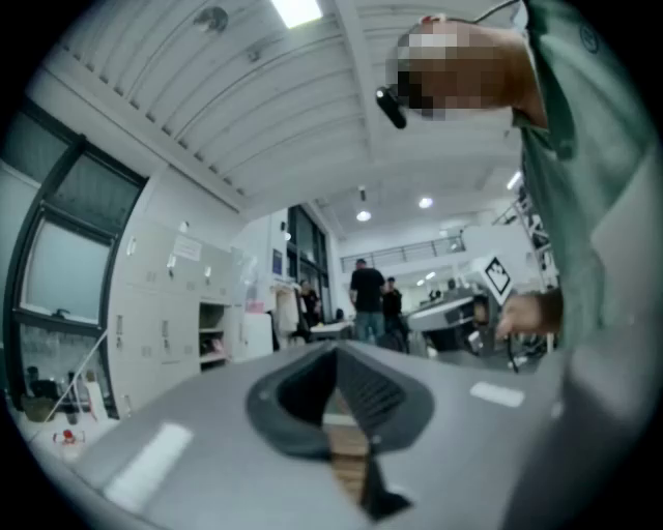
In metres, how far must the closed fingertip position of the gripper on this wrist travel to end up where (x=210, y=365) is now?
1.568

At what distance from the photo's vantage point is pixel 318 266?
5144 millimetres

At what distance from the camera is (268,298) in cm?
185.3

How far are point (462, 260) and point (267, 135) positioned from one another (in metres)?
7.498

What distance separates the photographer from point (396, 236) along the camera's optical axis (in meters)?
6.446

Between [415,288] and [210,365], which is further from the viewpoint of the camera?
[415,288]

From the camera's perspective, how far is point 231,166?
140.0 cm

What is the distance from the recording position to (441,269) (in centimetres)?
581.8

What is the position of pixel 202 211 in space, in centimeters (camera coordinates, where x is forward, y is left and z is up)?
(138.0, 144.2, 61.8)

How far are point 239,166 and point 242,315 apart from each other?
1.602 m

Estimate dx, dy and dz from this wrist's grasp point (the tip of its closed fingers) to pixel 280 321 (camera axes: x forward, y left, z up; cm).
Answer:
(205.2, 78.0, -74.4)

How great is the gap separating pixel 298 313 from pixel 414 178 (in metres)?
5.495

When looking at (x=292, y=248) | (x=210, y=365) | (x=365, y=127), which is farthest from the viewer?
(x=292, y=248)

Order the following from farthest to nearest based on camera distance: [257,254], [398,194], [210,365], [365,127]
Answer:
[398,194], [257,254], [365,127], [210,365]

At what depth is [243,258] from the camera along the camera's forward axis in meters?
1.489

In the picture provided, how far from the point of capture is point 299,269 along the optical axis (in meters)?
3.923

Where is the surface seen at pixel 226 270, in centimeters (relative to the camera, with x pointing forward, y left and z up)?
(118.3, 90.8, -2.9)

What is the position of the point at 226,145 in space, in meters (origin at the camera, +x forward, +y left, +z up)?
(1.148, 1.070, 1.230)

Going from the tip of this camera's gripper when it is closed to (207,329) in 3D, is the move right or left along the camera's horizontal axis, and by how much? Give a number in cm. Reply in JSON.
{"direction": "left", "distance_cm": 95.5}

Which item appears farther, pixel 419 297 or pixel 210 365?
pixel 419 297

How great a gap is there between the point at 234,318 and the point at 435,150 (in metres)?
2.503

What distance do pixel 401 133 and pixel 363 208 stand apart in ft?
15.880

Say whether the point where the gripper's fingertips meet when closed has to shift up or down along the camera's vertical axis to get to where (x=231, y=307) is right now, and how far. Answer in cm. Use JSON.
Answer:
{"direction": "down", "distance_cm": 26.8}

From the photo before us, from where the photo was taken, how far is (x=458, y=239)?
563.6 cm

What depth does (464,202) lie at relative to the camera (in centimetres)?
515.3

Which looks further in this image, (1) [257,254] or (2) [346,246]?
(2) [346,246]

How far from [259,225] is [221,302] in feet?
5.238
